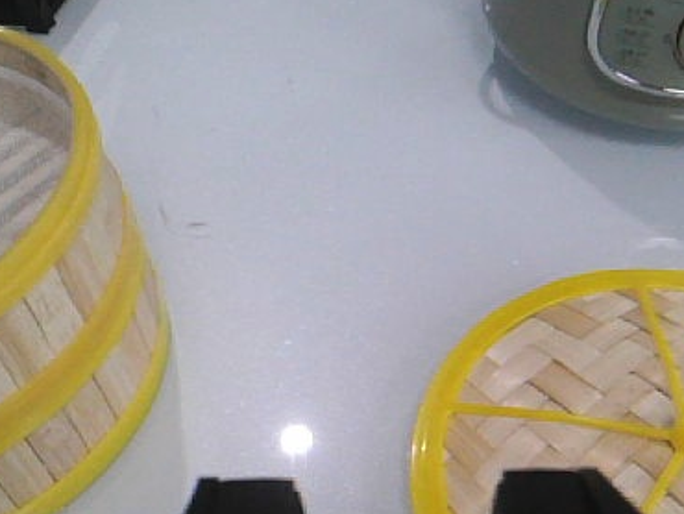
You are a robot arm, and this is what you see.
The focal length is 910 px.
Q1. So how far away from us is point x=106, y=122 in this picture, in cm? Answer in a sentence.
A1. Point x=106, y=122 has a depth from the camera of 57.7 cm.

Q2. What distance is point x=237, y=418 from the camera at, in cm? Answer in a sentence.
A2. From where the picture was taken, point x=237, y=418 is about 42.0 cm away.

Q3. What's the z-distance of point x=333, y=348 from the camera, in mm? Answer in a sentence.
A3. The camera sees point x=333, y=348 at a depth of 443 mm.

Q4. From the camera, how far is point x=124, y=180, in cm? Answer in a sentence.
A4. In this image, the depth of point x=124, y=180 is roughly 53.9 cm.

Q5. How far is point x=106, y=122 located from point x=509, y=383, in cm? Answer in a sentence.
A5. The Euclidean distance from point x=106, y=122 to point x=509, y=383 measures 31.8 cm.

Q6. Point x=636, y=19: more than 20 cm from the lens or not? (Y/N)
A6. Y

